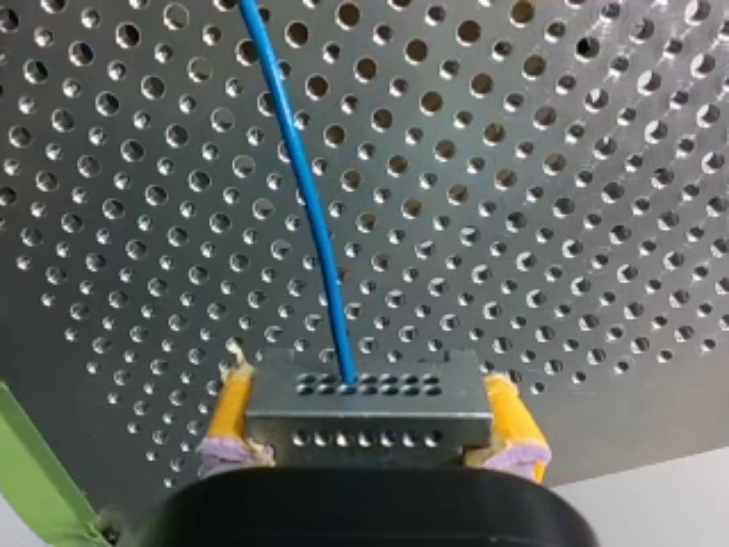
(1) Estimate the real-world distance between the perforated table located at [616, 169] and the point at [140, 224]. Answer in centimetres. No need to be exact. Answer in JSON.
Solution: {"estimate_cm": 20}
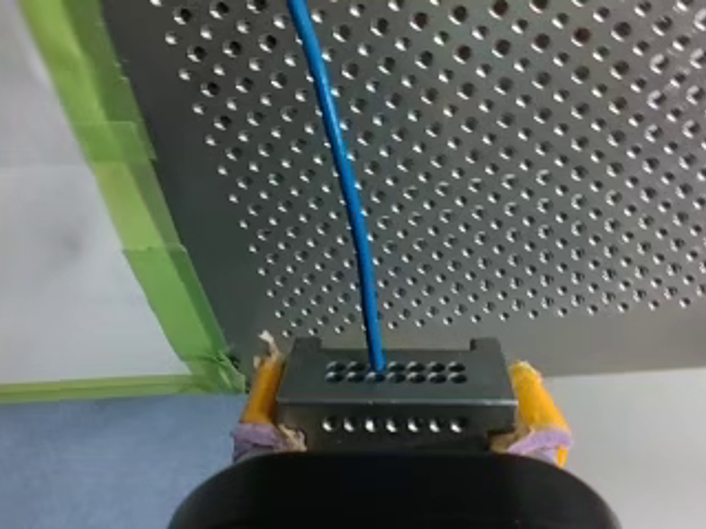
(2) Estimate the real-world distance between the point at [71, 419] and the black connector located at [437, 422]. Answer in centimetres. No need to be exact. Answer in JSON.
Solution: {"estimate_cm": 63}
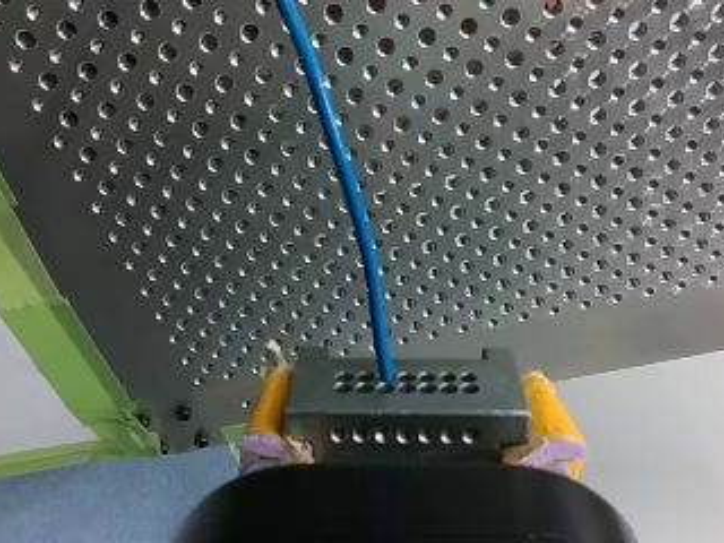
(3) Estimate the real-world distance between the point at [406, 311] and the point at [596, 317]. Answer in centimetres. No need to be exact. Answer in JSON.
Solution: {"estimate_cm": 13}
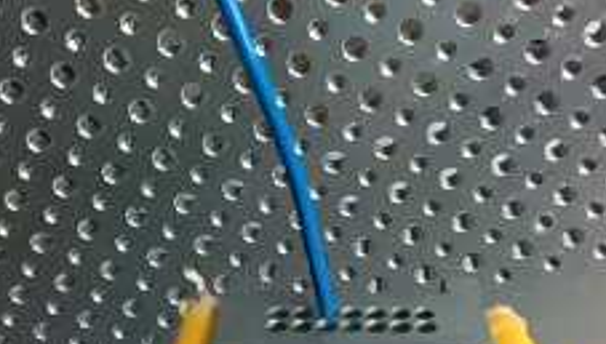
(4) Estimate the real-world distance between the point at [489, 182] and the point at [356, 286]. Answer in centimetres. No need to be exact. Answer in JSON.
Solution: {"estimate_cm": 7}
